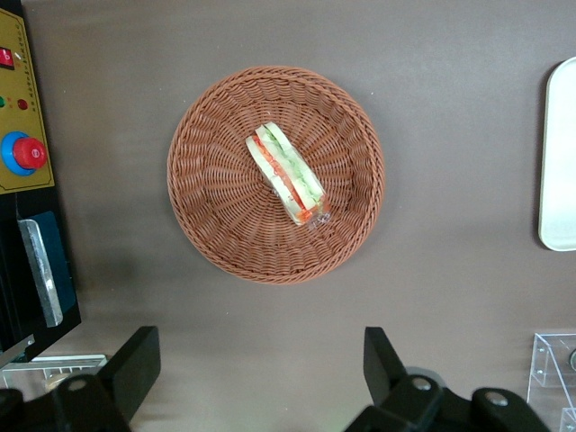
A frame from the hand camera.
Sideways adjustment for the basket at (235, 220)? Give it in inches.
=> 2.7 inches to the left
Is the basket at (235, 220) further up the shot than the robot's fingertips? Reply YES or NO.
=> YES
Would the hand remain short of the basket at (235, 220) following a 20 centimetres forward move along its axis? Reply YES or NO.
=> YES
